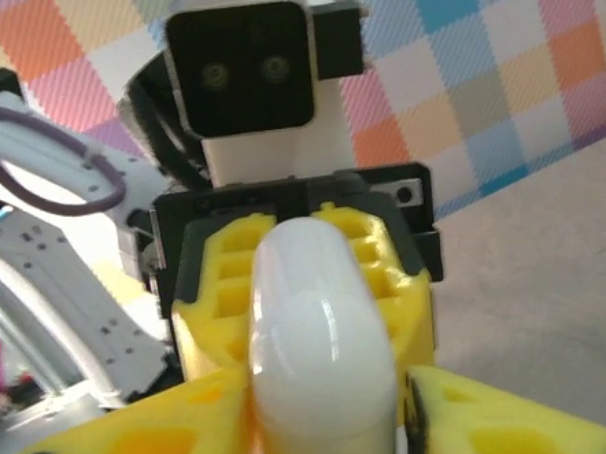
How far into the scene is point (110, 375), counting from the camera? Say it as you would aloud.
Forty-nine centimetres
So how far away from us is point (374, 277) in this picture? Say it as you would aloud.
Fourteen centimetres
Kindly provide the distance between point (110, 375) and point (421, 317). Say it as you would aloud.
Forty-three centimetres
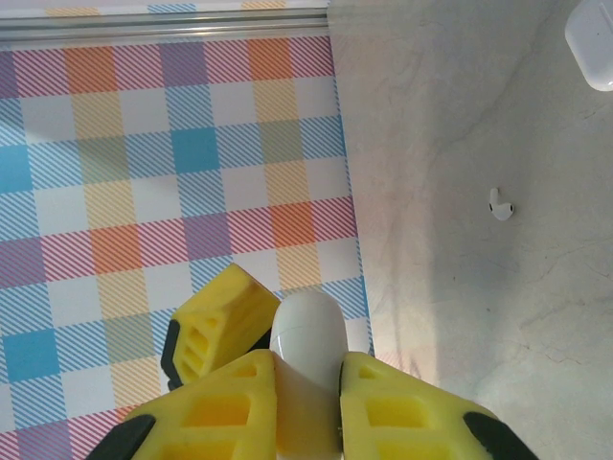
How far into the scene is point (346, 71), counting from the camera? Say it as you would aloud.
Sixty-eight centimetres
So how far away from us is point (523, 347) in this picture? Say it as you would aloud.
Thirty-four centimetres
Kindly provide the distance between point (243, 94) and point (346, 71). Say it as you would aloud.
Twenty-two centimetres
